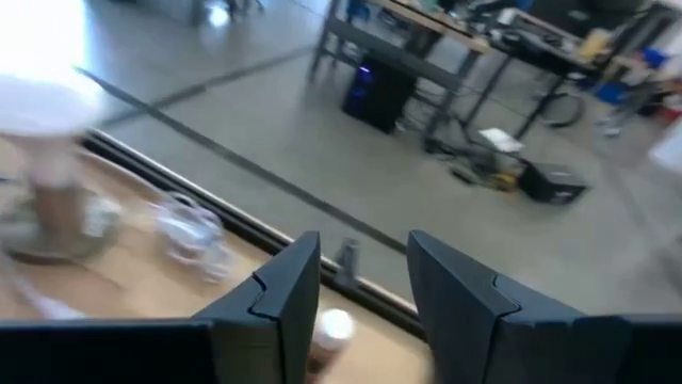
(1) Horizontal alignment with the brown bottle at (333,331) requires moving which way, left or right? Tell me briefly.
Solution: Confirmed: left.
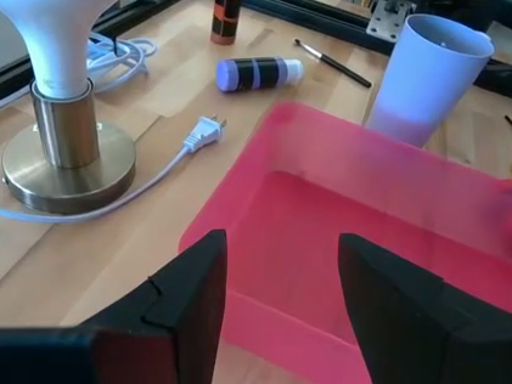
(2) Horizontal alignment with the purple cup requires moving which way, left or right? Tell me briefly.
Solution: Confirmed: right.
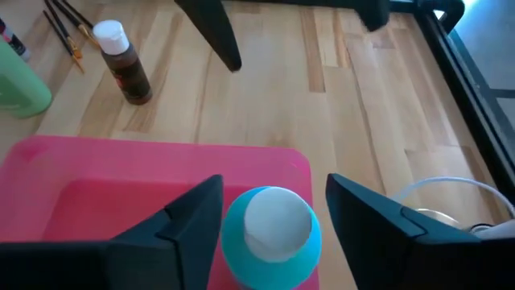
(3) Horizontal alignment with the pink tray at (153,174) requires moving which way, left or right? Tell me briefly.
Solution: Confirmed: left.
